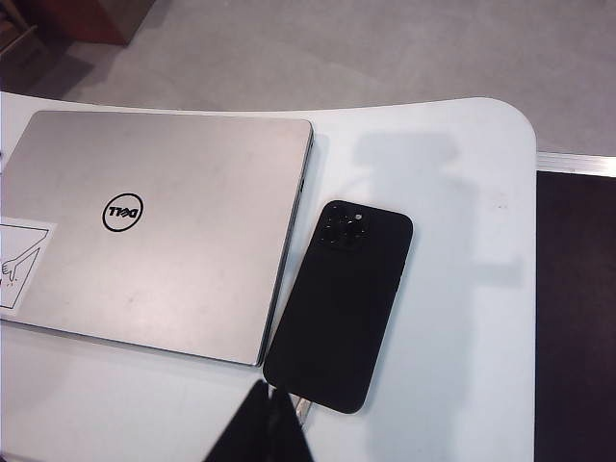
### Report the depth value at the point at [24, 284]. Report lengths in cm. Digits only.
39.7

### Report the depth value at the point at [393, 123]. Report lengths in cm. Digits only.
41.8

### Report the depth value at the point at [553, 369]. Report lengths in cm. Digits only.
45.0

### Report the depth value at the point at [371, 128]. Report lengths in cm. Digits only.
42.1

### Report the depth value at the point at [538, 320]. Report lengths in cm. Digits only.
47.4

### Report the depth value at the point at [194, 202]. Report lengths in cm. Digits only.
40.0

